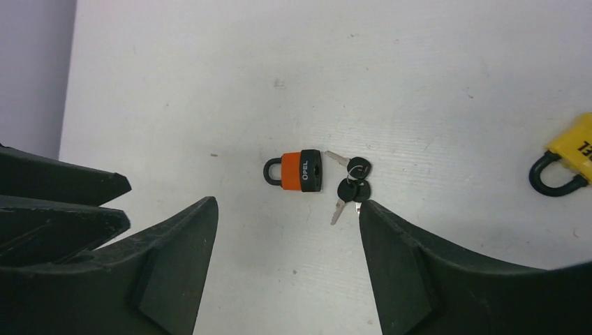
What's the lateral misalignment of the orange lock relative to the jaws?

right by 1.1 centimeters

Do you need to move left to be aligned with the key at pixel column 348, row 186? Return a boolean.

false

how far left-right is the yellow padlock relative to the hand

right by 21.2 centimeters

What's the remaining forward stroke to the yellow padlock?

7.4 centimeters

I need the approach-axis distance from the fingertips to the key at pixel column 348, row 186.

10.6 centimeters

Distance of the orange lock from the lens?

32.5 centimeters

